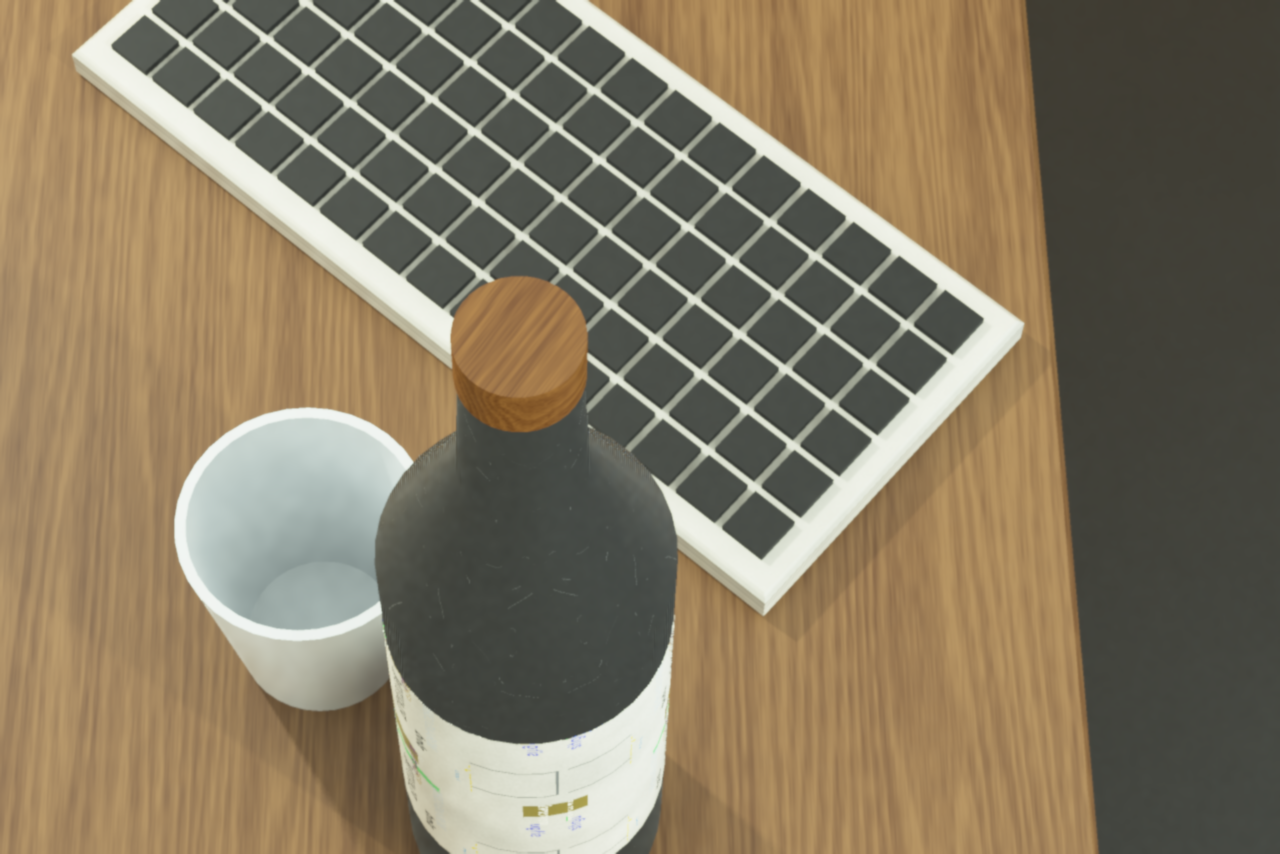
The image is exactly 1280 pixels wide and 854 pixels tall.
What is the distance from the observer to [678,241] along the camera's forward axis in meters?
1.04

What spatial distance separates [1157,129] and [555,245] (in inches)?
43.77

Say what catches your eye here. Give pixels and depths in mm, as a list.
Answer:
- keyboard (601, 198): 1046 mm

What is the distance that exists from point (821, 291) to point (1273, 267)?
1063 mm

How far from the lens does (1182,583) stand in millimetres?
1939

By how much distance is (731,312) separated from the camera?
3.373 feet

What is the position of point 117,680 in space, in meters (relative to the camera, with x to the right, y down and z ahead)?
(-0.160, 0.078, 0.987)

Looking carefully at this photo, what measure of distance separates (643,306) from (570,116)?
7.7 cm

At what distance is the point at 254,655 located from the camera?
0.94 m

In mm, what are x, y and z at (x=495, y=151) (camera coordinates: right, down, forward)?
(-47, -90, 1053)

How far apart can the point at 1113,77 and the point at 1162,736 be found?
1.500 ft

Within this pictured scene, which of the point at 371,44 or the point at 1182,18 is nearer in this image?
the point at 371,44

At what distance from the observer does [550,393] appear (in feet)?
2.29

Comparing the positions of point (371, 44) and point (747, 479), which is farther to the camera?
point (371, 44)

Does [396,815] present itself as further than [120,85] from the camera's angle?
No

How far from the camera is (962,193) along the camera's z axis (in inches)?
42.07

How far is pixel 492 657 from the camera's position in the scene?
78.2cm

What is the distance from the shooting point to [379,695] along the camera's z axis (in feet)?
3.24
